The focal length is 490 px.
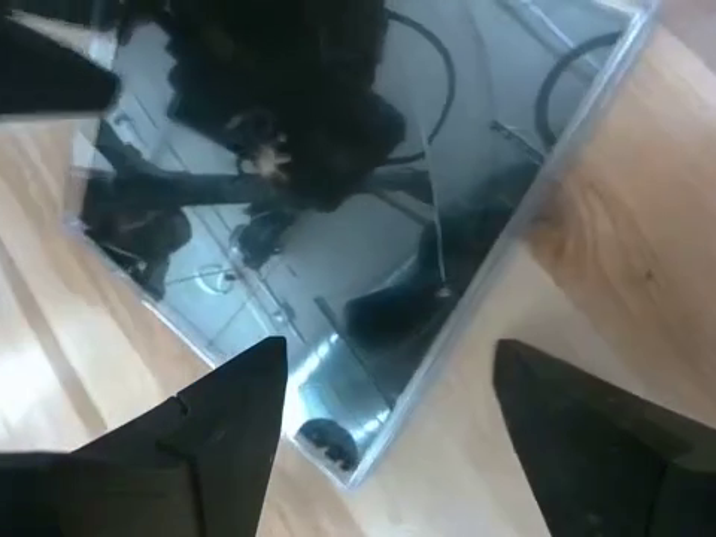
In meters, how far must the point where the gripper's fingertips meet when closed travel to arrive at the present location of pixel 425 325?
0.010

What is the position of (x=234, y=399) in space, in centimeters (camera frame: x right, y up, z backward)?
(-1.9, -2.0, -7.2)

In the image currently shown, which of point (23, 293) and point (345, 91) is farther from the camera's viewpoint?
point (23, 293)

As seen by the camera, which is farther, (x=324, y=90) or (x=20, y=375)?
(x=20, y=375)

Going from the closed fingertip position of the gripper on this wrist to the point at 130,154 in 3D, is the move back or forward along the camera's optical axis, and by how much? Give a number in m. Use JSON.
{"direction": "forward", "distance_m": 0.042}

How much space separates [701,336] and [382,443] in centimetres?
7.3

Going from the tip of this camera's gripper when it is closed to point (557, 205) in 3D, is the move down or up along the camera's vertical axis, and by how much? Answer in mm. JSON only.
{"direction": "up", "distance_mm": 31}

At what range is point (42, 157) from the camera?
0.582 ft

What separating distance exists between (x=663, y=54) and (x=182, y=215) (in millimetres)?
124

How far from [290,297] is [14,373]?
169mm

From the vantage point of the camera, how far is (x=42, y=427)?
209 millimetres

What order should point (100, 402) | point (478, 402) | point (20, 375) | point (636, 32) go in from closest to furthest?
point (636, 32)
point (478, 402)
point (100, 402)
point (20, 375)

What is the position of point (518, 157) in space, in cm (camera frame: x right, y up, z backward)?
(3.2, 2.2, -9.6)

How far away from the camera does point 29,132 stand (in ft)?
0.589

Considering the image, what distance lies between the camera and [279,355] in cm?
9.5

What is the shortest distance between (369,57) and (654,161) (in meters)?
0.061

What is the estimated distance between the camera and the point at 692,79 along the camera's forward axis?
81mm

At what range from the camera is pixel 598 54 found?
8.6 cm

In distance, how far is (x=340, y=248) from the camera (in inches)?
4.70

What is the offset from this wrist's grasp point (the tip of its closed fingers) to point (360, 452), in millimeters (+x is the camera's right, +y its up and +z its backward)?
(-7, -29, -17)

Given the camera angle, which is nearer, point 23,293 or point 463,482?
point 463,482

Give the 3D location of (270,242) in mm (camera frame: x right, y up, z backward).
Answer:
(-24, 7, -130)

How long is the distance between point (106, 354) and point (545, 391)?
0.156 meters

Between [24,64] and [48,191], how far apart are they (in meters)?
0.074

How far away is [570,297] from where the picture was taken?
0.312 feet

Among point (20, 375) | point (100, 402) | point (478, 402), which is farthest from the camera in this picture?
point (20, 375)

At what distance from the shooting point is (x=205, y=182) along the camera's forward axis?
0.139 metres
